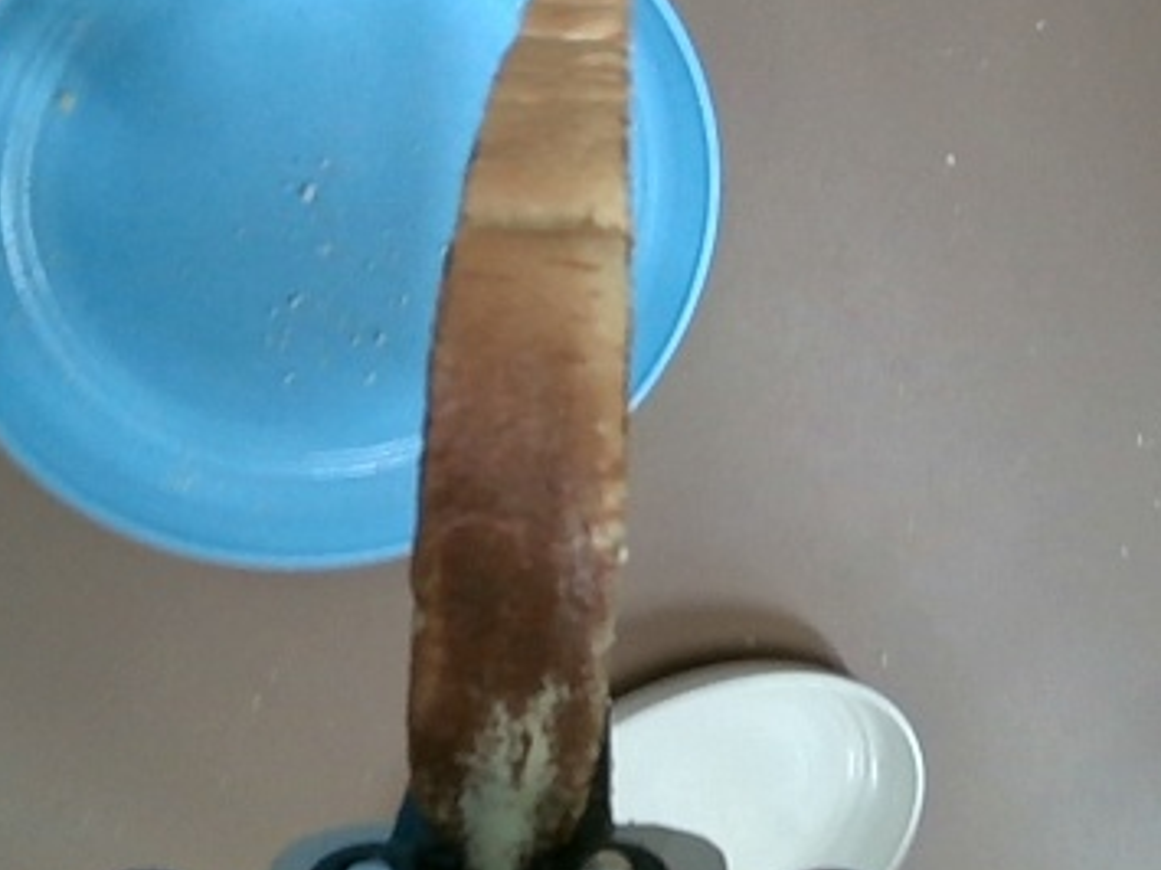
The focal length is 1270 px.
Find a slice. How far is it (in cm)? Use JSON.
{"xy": [534, 446], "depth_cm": 11.4}
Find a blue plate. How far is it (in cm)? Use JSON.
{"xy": [197, 217], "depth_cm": 32.2}
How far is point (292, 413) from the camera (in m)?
0.36
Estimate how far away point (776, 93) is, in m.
0.37
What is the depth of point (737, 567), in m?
0.46
